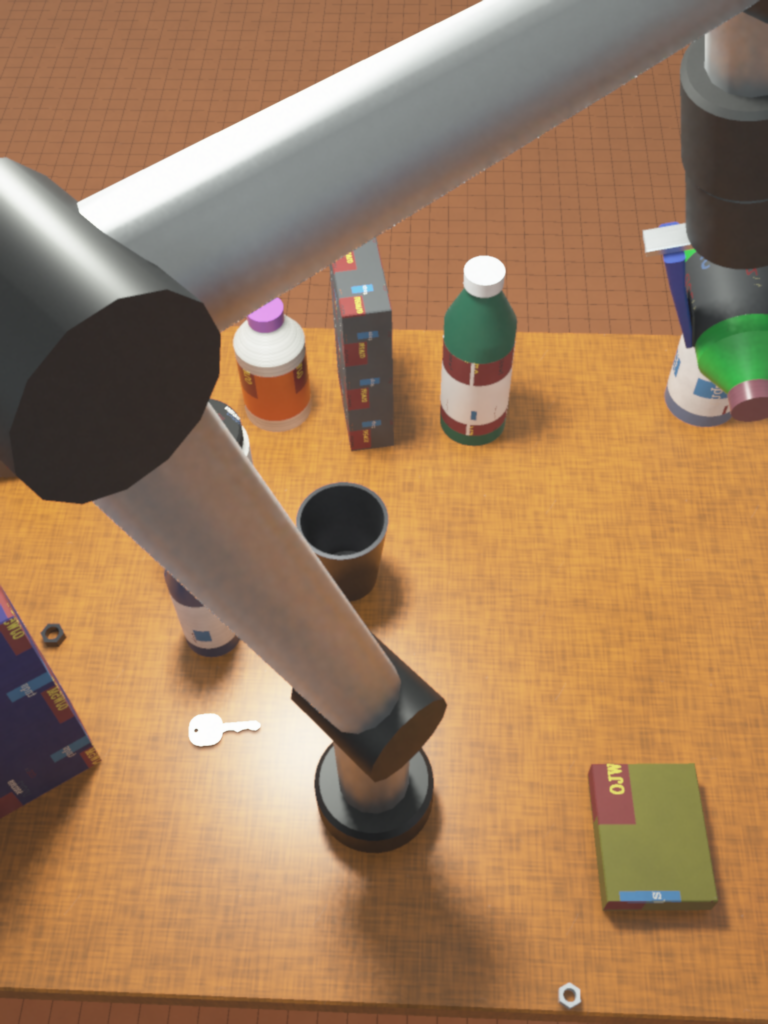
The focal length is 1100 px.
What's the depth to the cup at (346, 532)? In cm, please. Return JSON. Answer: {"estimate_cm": 87.0}
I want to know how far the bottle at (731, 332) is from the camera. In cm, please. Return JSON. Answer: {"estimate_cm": 68.7}
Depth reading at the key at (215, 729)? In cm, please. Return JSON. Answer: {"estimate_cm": 80.3}
